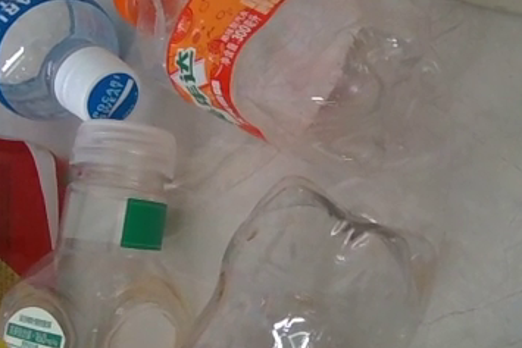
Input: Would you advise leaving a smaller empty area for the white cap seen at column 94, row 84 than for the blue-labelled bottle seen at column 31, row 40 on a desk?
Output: yes
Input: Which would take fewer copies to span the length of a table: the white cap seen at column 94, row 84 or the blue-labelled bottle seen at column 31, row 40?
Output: the blue-labelled bottle
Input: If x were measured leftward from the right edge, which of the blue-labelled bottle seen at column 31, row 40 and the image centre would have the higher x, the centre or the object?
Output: the object
